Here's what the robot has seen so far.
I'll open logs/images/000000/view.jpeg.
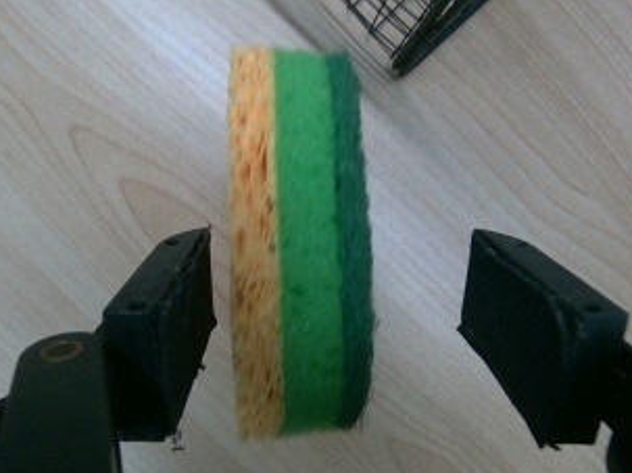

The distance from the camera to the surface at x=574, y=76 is nineteen centimetres.
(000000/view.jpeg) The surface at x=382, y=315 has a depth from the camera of eighteen centimetres.
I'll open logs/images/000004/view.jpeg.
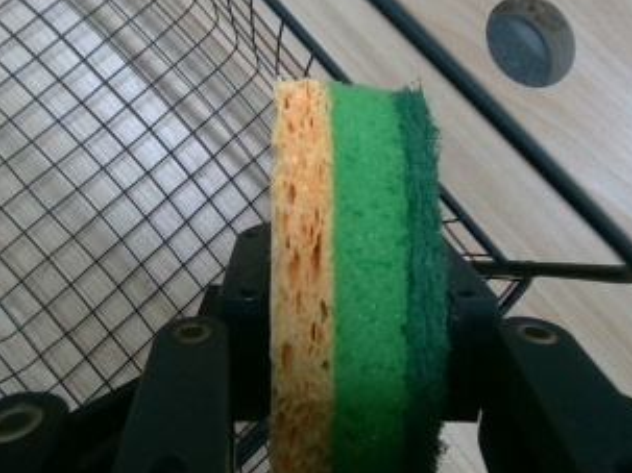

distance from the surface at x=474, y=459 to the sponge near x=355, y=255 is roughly eighteen centimetres
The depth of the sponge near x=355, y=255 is seven centimetres.
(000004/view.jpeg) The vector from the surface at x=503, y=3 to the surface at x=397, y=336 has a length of twenty-three centimetres.
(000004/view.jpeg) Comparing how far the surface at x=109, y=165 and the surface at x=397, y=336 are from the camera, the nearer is the surface at x=397, y=336.
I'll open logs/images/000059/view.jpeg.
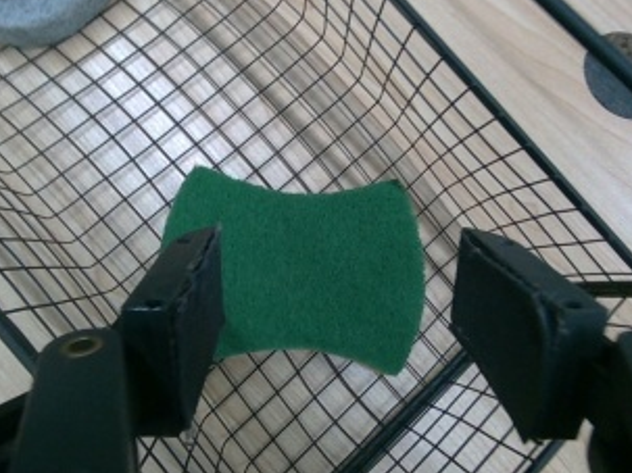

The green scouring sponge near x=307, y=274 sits seventeen centimetres from the camera.
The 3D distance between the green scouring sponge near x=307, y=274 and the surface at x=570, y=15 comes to eleven centimetres.
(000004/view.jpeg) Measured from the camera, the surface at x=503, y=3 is twenty-three centimetres away.
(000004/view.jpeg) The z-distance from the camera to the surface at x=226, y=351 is seven centimetres.
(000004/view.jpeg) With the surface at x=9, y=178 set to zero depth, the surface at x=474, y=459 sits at three centimetres.
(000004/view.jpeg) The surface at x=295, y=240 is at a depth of seven centimetres.
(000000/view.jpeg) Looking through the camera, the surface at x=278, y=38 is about eighteen centimetres away.
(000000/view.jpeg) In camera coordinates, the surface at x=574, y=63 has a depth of nineteen centimetres.
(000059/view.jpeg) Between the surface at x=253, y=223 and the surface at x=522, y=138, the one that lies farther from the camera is the surface at x=253, y=223.
